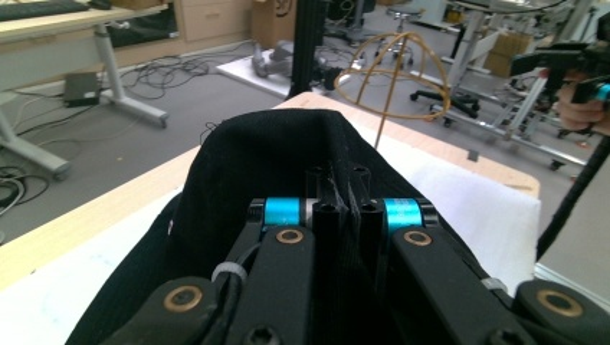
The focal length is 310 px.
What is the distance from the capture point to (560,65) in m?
0.395

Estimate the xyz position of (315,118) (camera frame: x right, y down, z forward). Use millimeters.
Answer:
(5, -25, 146)

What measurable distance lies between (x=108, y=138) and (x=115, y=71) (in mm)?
412

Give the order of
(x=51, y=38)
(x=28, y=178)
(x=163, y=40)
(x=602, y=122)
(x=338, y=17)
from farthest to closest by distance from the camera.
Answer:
(x=338, y=17)
(x=163, y=40)
(x=51, y=38)
(x=28, y=178)
(x=602, y=122)

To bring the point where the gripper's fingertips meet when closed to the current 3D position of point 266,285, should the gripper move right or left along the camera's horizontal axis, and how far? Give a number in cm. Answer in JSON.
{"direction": "left", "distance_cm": 1.6}

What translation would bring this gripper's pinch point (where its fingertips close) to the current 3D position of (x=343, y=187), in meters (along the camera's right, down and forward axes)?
(0.002, -0.003, -0.015)

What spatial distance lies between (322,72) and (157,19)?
141.7 centimetres

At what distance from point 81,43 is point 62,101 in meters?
0.485

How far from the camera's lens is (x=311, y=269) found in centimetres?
6.0

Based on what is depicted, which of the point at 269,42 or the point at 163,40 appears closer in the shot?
the point at 163,40

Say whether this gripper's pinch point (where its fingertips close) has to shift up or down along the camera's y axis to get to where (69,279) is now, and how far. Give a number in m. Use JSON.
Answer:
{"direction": "down", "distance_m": 0.119}

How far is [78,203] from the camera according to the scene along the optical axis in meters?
1.284

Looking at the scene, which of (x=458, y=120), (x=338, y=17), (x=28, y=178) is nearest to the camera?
(x=28, y=178)

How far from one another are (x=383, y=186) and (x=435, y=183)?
0.480m

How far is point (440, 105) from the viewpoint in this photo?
227.2cm

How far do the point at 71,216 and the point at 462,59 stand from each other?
8.155 ft

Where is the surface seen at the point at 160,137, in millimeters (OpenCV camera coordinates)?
(-794, -191, 1707)

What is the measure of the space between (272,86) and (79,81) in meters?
1.279

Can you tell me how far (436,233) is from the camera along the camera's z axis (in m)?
0.073

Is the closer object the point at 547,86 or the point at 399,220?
the point at 399,220

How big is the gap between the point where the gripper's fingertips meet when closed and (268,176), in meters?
0.043

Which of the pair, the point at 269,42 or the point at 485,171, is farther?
the point at 269,42

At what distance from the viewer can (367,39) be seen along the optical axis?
3382 mm

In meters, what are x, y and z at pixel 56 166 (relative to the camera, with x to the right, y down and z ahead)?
(-1.083, -0.026, 1.350)

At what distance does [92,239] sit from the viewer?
41.0 centimetres

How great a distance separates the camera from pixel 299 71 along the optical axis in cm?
152.2

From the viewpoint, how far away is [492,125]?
6.502 ft
